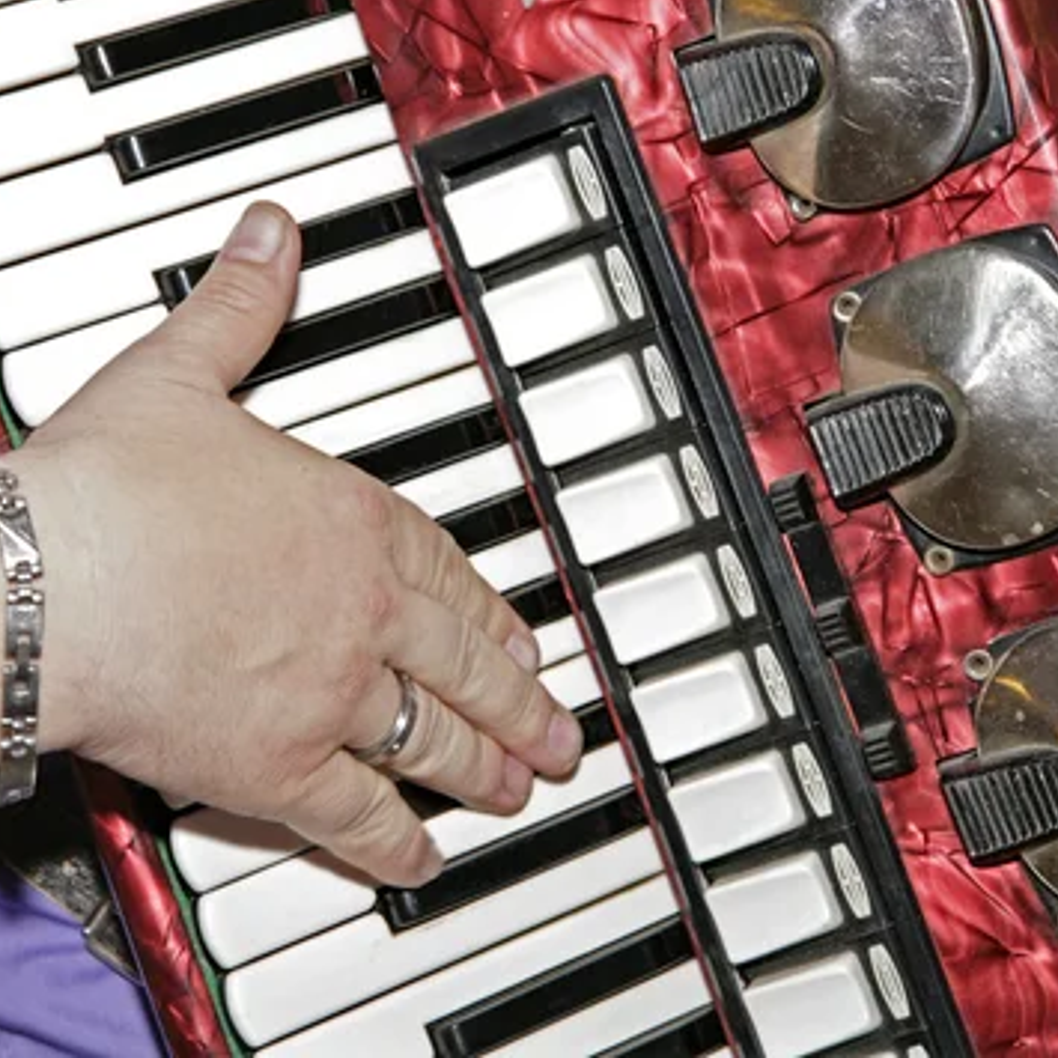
From this vantage point, how far off is the white accordion key at (x=87, y=19) (m)? Answer: around 0.780 metres
Give me the direct distance from the white accordion key at (x=87, y=19) to the black piano key at (x=311, y=242). Measure in m. Answer: around 0.072 metres
Find the distance between the black piano key at (x=311, y=242) and the camera. Measure in m. Answer: around 0.795 metres
The white piano key at (x=129, y=290) — depth (m)? Answer: around 0.787 metres
Along the viewing direction, how far away is the silver chain bracelet (m)? Answer: around 0.747 metres
